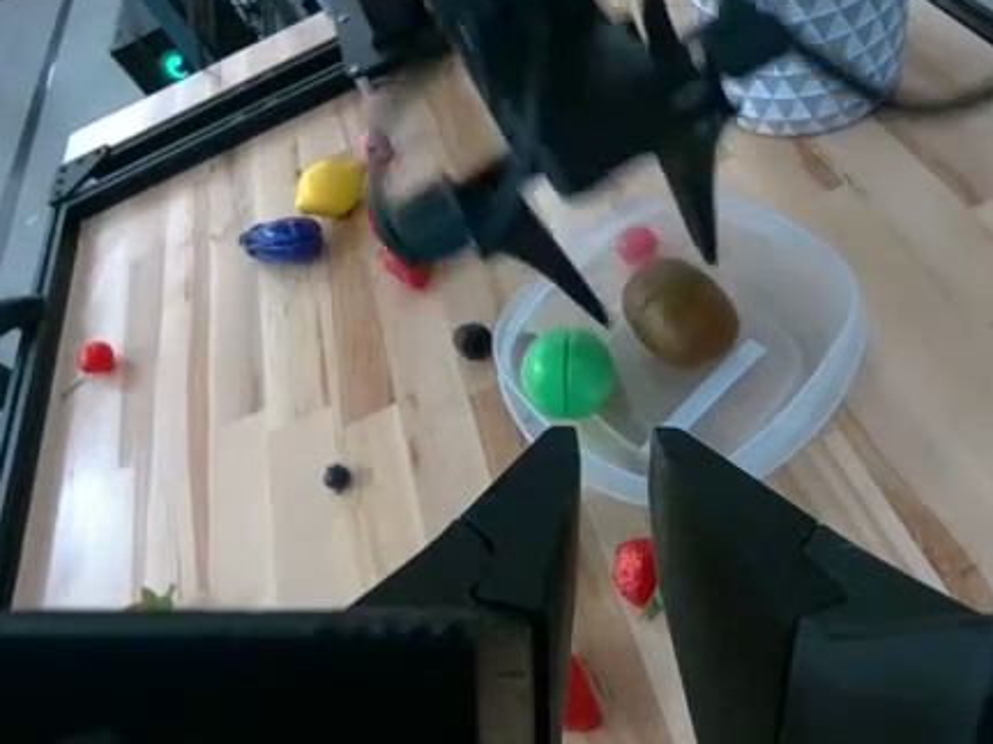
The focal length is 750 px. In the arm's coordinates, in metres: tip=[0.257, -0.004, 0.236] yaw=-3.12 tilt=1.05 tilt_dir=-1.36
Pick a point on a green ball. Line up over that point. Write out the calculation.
Green ball: at (565, 372)
Where the gripper would land: below the picture
Gap right in the picture ~ -0.072 m
Gap up in the picture ~ 0.168 m
Picture right, in the arm's axes = (cos(yaw), sin(yaw)) = (cos(-3.12), sin(-3.12)) = (-1.000, -0.022)
Picture up, in the arm's axes = (-sin(yaw), cos(yaw)) = (0.022, -1.000)
Move = gap right * picture right + gap up * picture up = -0.072 * (-1.000, -0.022) + 0.168 * (0.022, -1.000) = (0.076, -0.166) m
Goal = tip + move = (0.257, -0.004) + (0.076, -0.166) = (0.333, -0.170) m
Length of the move = sqrt(0.076**2 + (-0.166)**2) = 0.183 m
Lined up to begin with (within 0.02 m)? 0.183 >= 0.02, so no
